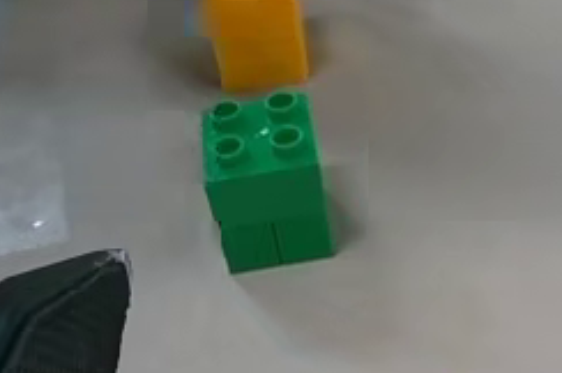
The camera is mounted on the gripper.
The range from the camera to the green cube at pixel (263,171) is 23.5 cm.
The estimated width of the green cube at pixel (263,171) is 3.0 cm.
